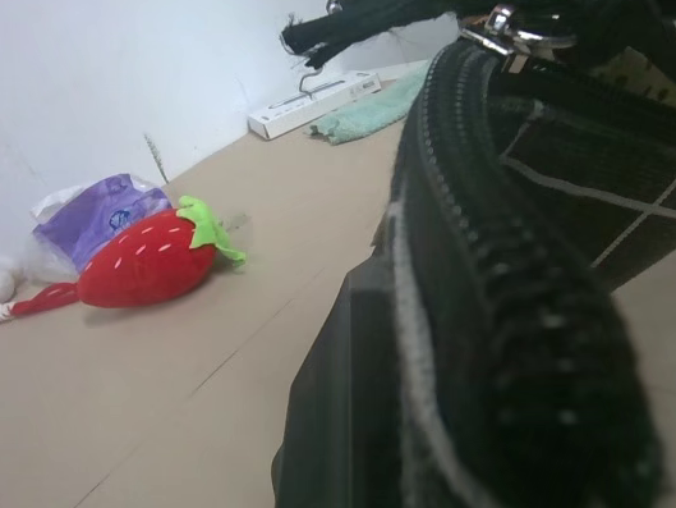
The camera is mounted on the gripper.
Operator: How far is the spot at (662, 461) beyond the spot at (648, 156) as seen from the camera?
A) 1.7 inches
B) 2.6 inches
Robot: B
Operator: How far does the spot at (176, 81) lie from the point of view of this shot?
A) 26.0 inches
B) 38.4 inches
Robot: A
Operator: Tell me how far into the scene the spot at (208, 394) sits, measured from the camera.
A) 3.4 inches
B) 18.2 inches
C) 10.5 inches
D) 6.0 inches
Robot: C
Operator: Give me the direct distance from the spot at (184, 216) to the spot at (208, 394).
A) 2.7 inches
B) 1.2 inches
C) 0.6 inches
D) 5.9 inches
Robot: D
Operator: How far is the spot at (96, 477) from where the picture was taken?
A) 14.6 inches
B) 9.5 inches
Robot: B
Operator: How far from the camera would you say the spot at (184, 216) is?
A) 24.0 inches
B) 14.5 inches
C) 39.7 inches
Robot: B
